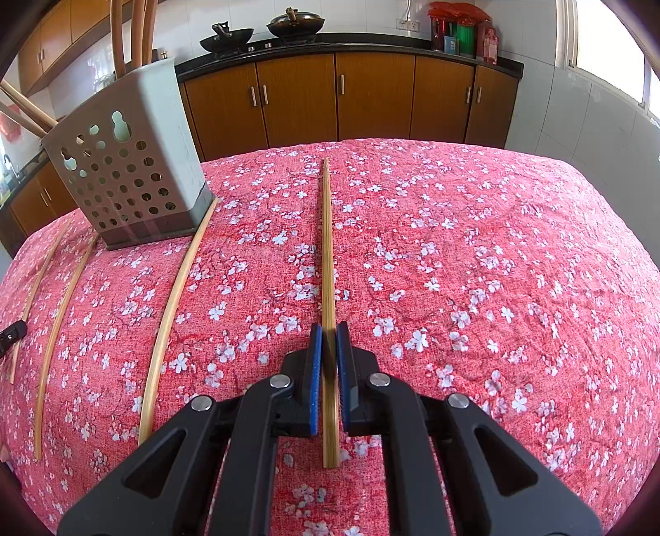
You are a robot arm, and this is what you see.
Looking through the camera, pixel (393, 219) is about 7.3 inches away.
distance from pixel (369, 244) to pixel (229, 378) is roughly 4.7 inches
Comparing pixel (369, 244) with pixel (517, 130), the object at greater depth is pixel (517, 130).
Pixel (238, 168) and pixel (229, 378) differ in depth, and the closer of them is pixel (229, 378).
